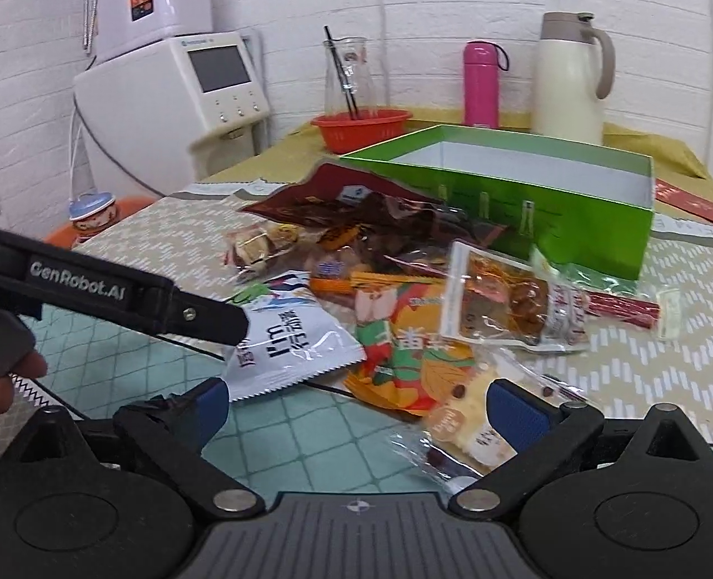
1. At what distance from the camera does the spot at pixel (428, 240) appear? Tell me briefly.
26.6cm or so.
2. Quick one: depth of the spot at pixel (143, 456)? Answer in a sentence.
It's roughly 6.7cm from the lens.
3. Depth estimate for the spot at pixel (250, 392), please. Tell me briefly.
Approximately 20.5cm.
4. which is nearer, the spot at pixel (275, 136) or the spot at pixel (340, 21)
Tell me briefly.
The spot at pixel (340, 21), I think.
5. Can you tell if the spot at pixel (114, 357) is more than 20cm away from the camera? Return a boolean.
true
